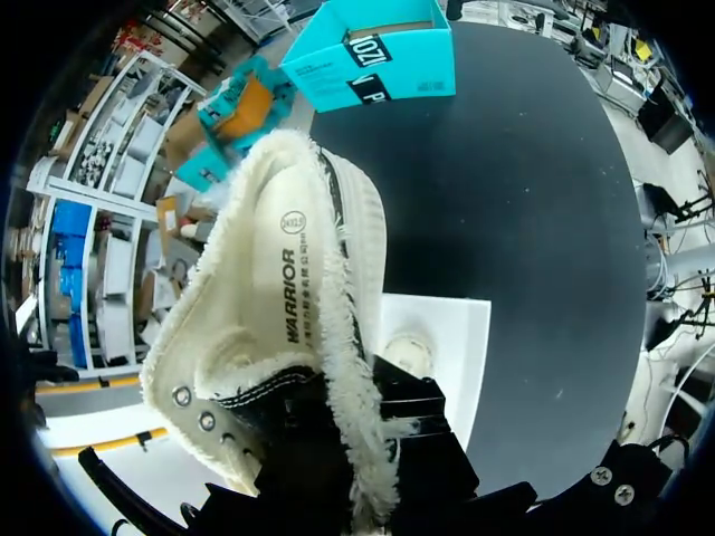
At what distance from the camera does pixel x=217, y=126 appear? Tell me briefly. The depth of pixel x=217, y=126 is 104.7 centimeters.
For this image, determine the depth of pixel x=420, y=254. Tell me briefly. Pixel x=420, y=254 lies at roughly 32.9 centimeters from the camera.
Can you tell if pixel x=527, y=193 is closer to the camera than pixel x=344, y=114? True or false? true
What's the camera's distance to pixel x=355, y=108? Tell me briefly. The z-distance from the camera to pixel x=355, y=108 is 38.9 centimeters.
From the camera, how far is pixel x=368, y=83? Tell me briefly. The camera is separated from pixel x=368, y=83 by 32.1 centimeters.
How far back from the lens is pixel x=359, y=160? Tell me briefly. The distance between the lens and pixel x=359, y=160 is 37.5 centimeters.
